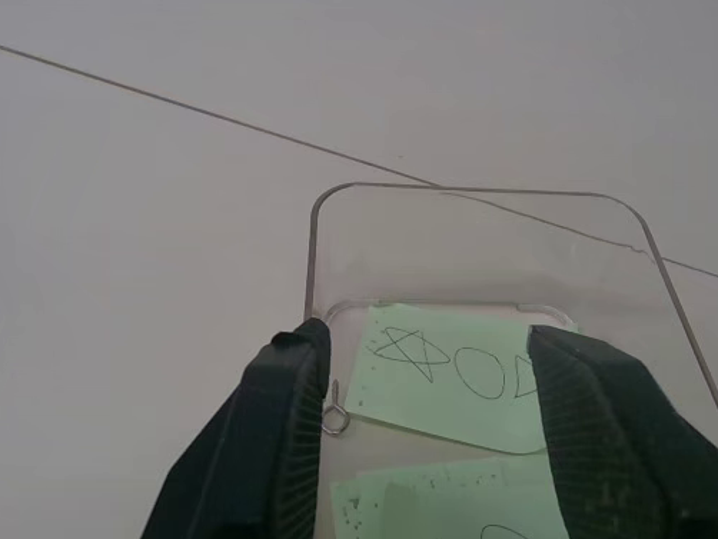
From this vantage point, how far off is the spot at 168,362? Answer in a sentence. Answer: The distance between the lens and the spot at 168,362 is 19.5 centimetres.
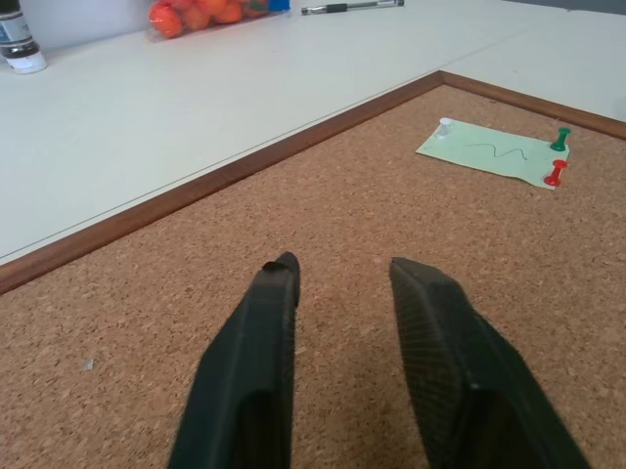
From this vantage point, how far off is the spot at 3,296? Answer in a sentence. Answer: The distance between the lens and the spot at 3,296 is 17.0 centimetres.
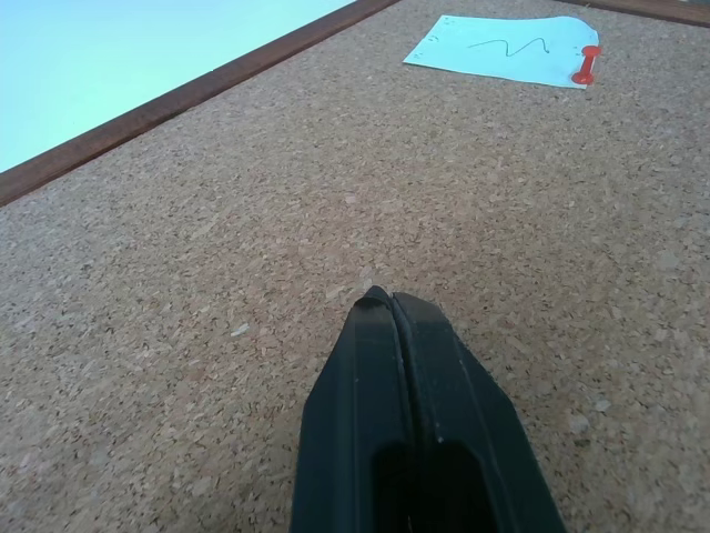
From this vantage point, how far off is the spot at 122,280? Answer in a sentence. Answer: The distance between the lens and the spot at 122,280 is 12.5 centimetres.
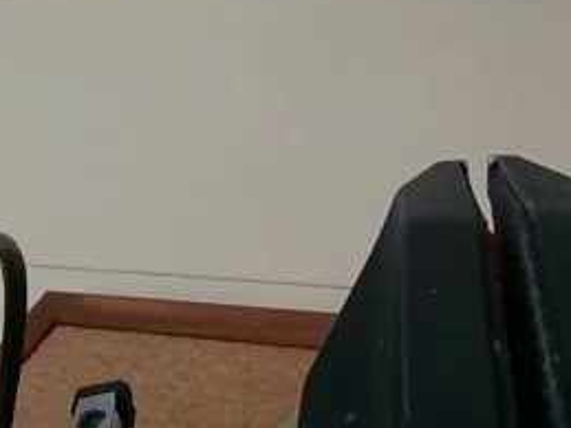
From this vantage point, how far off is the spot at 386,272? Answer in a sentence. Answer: The distance between the lens and the spot at 386,272 is 7.5 centimetres.
